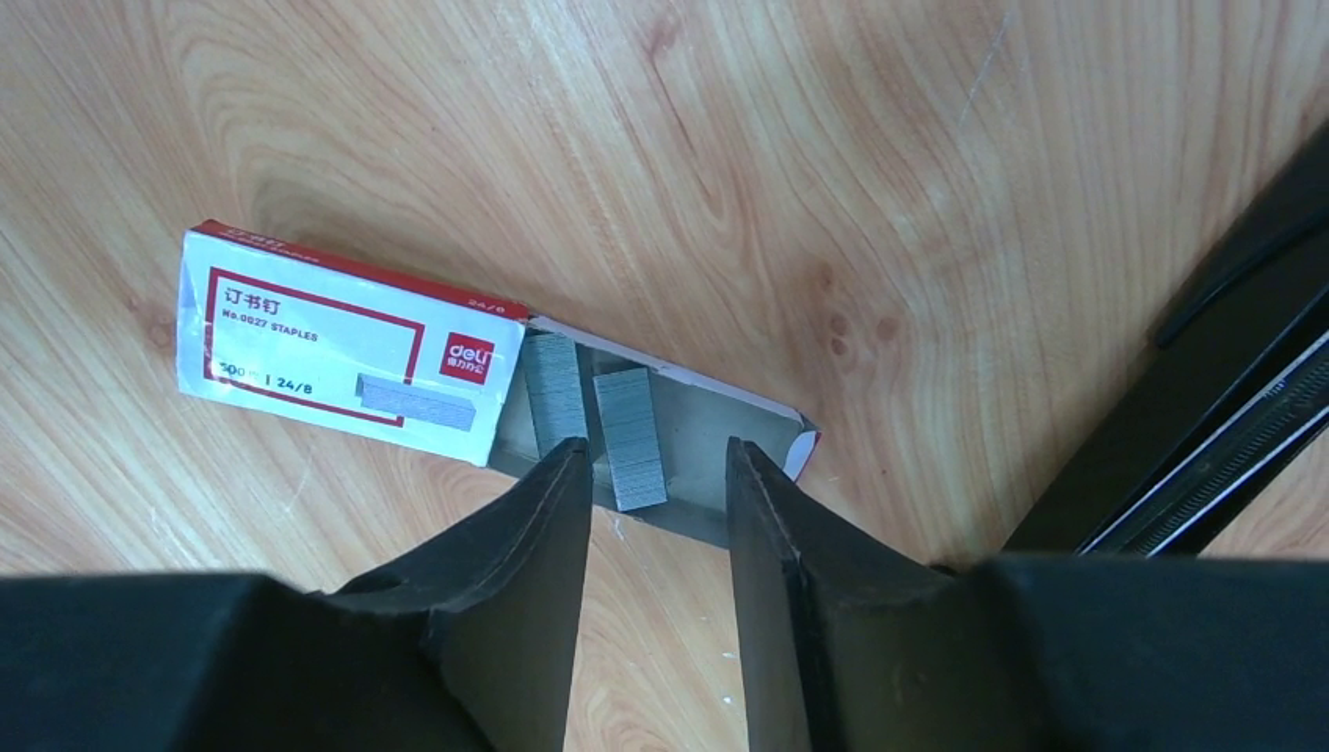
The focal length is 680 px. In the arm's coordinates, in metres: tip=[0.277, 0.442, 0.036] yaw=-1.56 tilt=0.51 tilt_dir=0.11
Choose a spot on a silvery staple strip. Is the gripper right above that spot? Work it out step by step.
Silvery staple strip: at (621, 387)
Going straight down, the gripper lands at: (635, 432)
Offset right in the image ≈ -0.003 m
Offset up in the image ≈ 0.011 m
Image right, in the arm's axes = (cos(yaw), sin(yaw)) = (cos(-1.56), sin(-1.56)) = (0.011, -1.000)
Image up, in the arm's axes = (-sin(yaw), cos(yaw)) = (1.000, 0.011)
Move = offset right * image right + offset up * image up = -0.003 * (0.011, -1.000) + 0.011 * (1.000, 0.011) = (0.011, 0.003) m
Goal = tip + move = (0.277, 0.442) + (0.011, 0.003) = (0.288, 0.445) m
Length of the move = sqrt(0.011^2 + 0.003^2) = 0.011 m
Lined up (within 0.02 m)? 0.011 < 0.02, so yes
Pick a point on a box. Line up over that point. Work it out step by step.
Box: at (325, 340)
Going straight down, the gripper lands at: (635, 432)
Offset right in the image ≈ -0.063 m
Offset up in the image ≈ 0.028 m
Image right, in the arm's axes = (cos(yaw), sin(yaw)) = (cos(-1.56), sin(-1.56)) = (0.011, -1.000)
Image up, in the arm's axes = (-sin(yaw), cos(yaw)) = (1.000, 0.011)
Move = offset right * image right + offset up * image up = -0.063 * (0.011, -1.000) + 0.028 * (1.000, 0.011) = (0.027, 0.063) m
Goal = tip + move = (0.277, 0.442) + (0.027, 0.063) = (0.304, 0.505) m
Length of the move = sqrt(0.027^2 + 0.063^2) = 0.069 m
Lined up before the move (within 0.02 m)? 0.069 >= 0.02, so no
